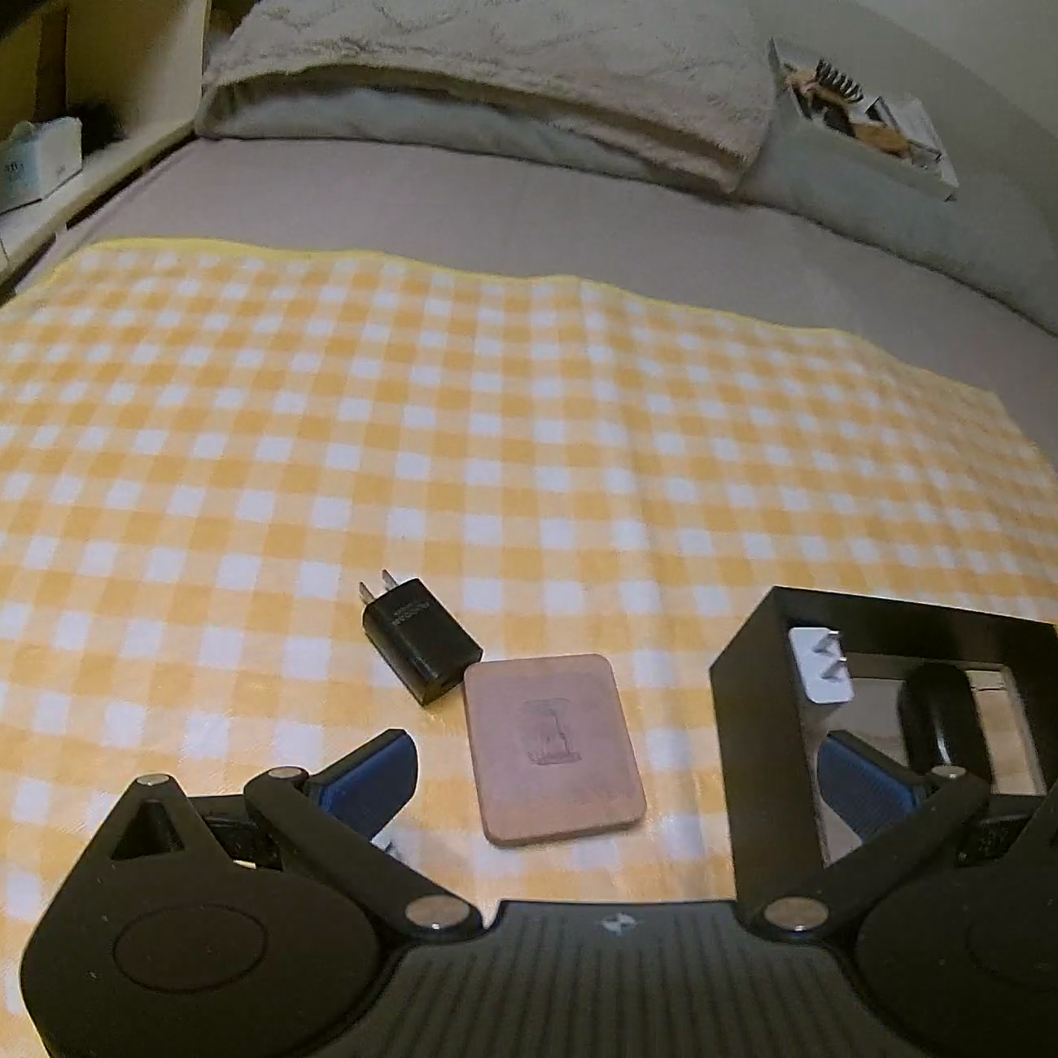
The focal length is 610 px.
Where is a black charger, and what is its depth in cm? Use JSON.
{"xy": [421, 650], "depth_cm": 23.3}
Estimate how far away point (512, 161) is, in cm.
60.9
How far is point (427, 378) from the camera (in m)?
0.348
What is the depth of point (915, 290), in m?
0.724
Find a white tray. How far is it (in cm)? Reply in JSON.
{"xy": [862, 115], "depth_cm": 69.6}
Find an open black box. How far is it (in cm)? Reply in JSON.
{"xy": [727, 732], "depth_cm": 26.2}
